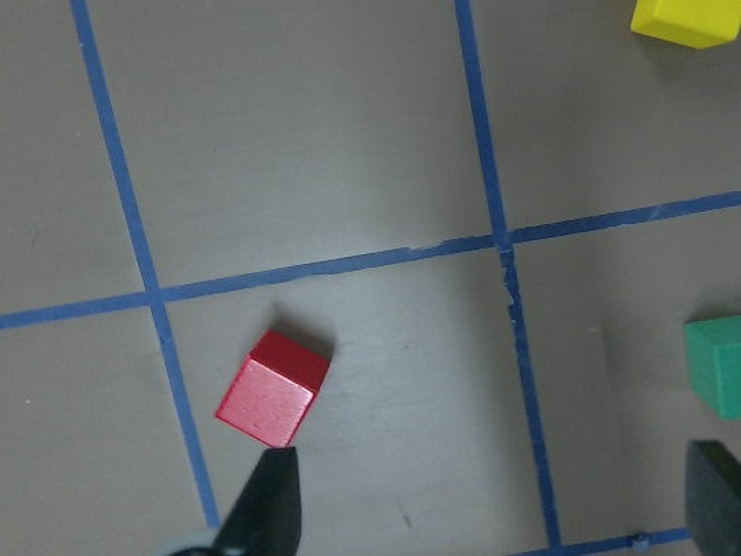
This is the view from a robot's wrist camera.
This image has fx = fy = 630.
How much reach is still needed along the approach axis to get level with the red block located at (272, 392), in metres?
0.22

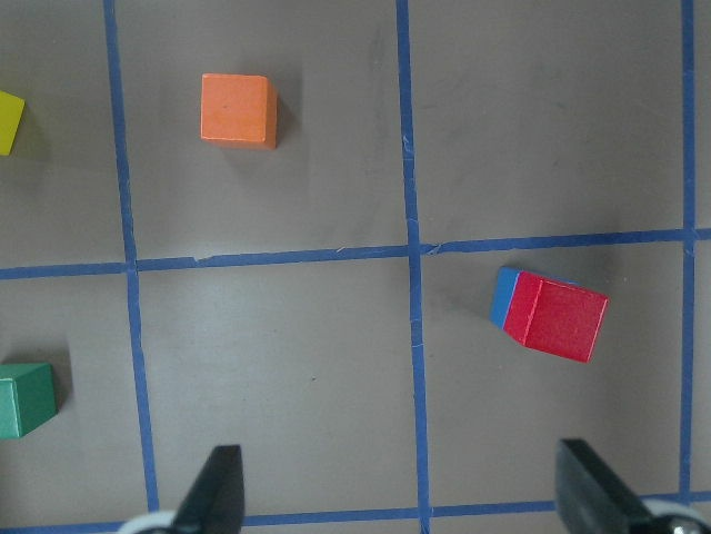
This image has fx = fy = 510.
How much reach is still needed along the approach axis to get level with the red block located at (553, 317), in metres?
0.20

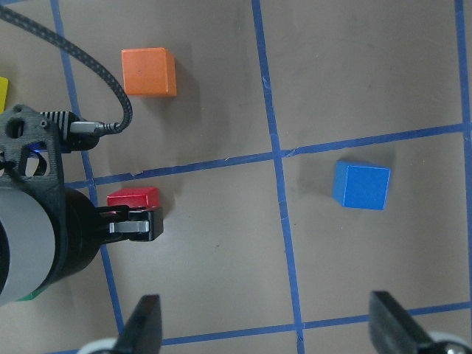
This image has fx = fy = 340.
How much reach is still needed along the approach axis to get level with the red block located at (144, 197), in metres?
0.25

